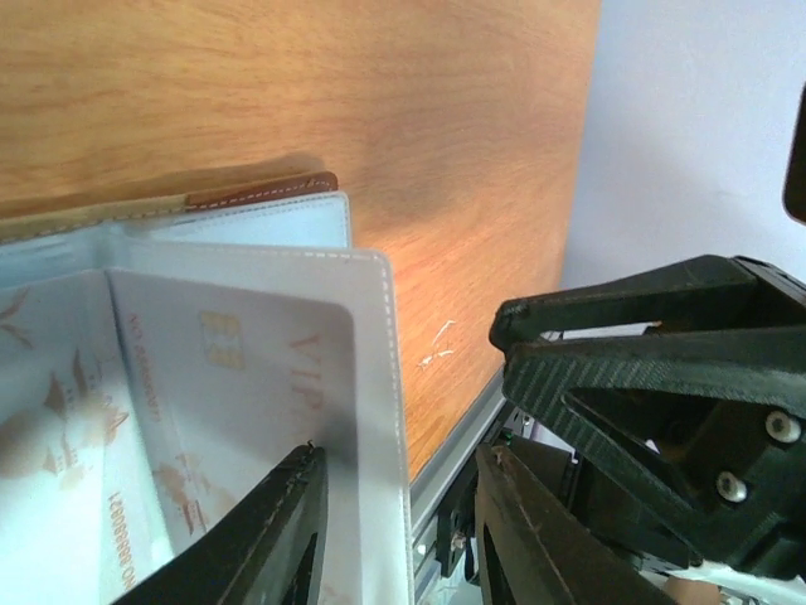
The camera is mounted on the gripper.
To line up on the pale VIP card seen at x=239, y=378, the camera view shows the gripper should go up.
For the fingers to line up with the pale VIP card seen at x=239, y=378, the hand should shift 30 millimeters left.
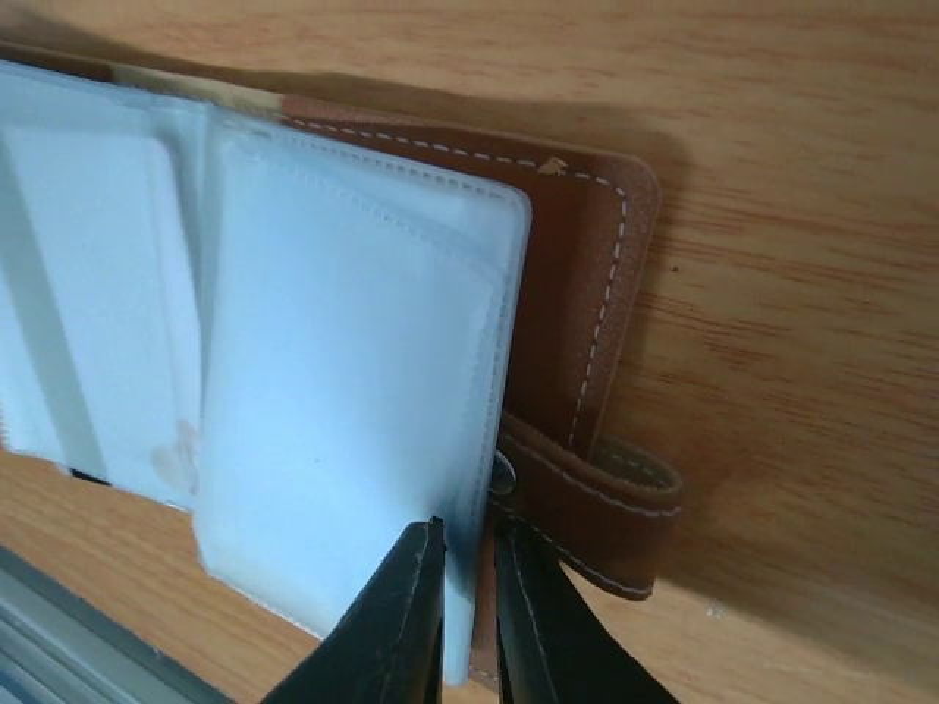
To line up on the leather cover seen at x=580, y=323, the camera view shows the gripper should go up.
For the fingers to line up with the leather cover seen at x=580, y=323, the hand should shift 15 millimeters right.
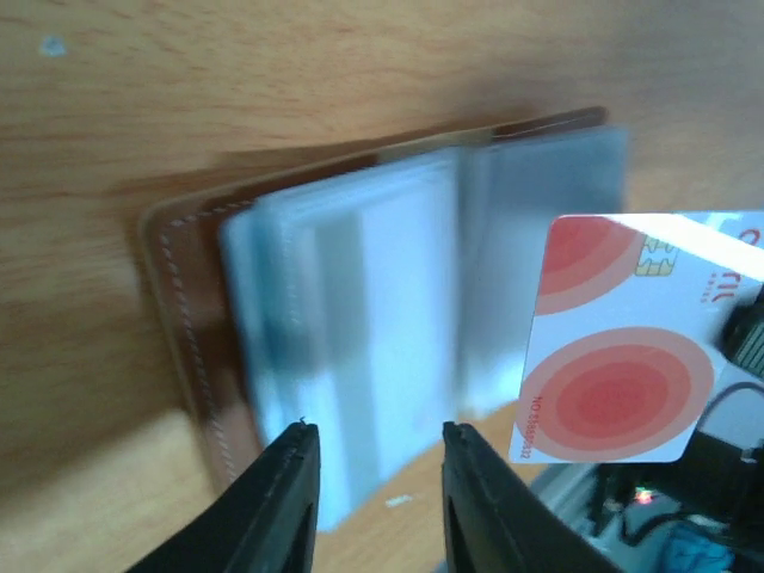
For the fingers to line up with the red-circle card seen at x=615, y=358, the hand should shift 62 millimeters right.
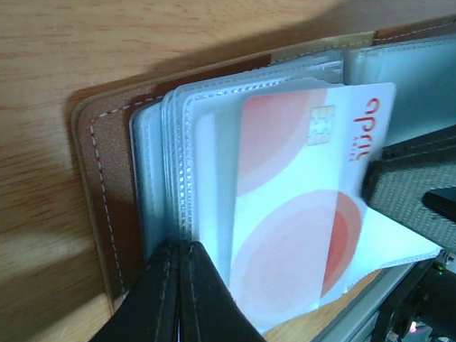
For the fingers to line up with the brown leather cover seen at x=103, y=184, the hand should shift 17 millimeters left.
